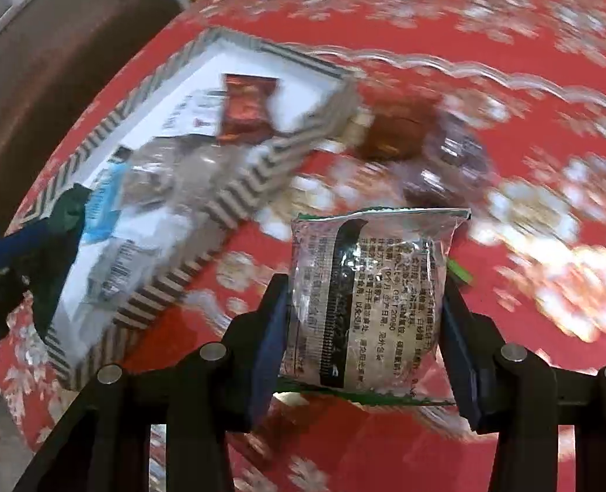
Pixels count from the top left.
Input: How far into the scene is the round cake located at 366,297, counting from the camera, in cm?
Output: 10.6 centimetres.
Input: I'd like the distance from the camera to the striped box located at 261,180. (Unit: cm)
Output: 24.0 centimetres.
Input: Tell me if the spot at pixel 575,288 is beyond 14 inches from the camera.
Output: No.
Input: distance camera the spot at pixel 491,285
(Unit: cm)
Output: 18.4 centimetres.
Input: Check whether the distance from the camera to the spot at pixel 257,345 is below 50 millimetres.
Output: No.
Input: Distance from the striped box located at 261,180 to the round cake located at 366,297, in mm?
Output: 153 millimetres.
